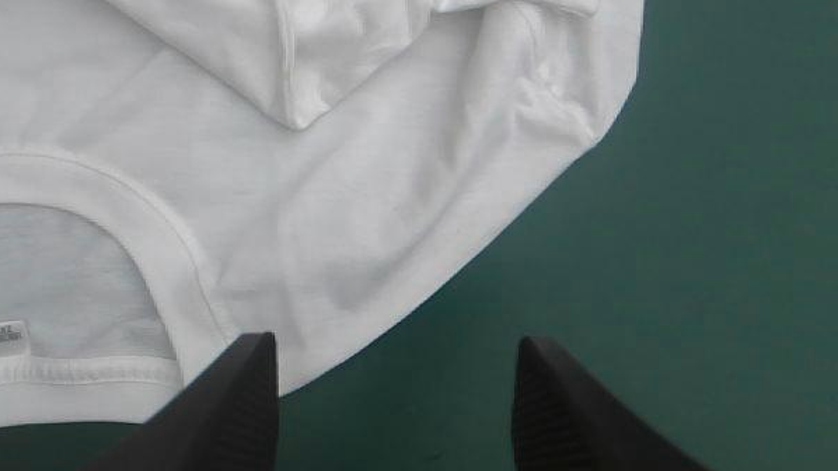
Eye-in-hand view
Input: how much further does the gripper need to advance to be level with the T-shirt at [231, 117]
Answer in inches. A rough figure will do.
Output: 7
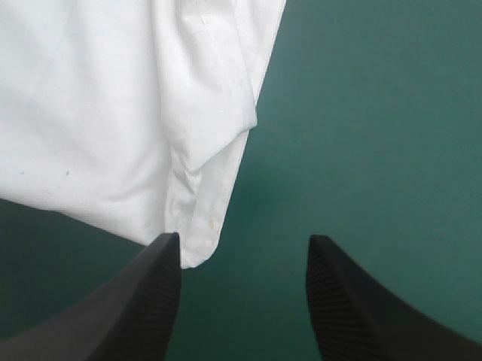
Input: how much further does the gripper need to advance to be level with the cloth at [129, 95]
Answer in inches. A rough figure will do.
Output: 6
